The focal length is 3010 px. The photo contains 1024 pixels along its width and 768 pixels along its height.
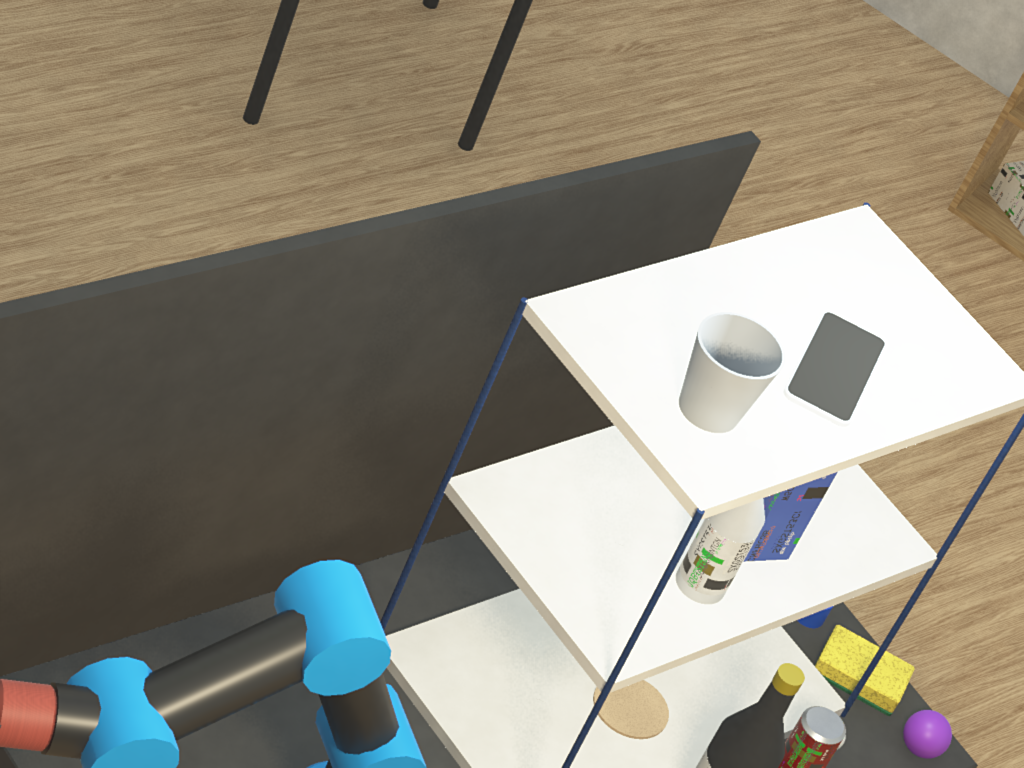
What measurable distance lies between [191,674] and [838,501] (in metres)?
0.86

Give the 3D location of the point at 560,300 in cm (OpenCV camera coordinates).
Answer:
(4.9, -8.5, 304.5)

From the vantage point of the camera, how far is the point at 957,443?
498.7 centimetres

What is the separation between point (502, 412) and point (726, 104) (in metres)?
1.83

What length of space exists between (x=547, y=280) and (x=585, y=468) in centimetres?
37.4

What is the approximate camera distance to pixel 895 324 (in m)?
3.19

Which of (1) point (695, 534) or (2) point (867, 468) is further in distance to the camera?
(2) point (867, 468)

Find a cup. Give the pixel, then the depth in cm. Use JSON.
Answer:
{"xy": [728, 370], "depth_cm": 290.4}

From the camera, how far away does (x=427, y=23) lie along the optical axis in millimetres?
5345

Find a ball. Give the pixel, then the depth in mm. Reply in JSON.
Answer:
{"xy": [927, 734], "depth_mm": 3506}

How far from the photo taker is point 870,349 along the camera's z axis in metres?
3.13

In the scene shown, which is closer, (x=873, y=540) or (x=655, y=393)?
(x=655, y=393)

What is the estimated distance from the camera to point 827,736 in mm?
3330

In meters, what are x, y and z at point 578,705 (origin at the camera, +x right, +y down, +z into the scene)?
(0.075, 0.364, 3.409)

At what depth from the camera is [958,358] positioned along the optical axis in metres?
3.18

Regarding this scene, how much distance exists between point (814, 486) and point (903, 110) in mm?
2538

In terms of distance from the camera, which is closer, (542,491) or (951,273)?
(542,491)

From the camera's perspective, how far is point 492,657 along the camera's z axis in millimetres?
3419

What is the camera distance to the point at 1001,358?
3.21 meters
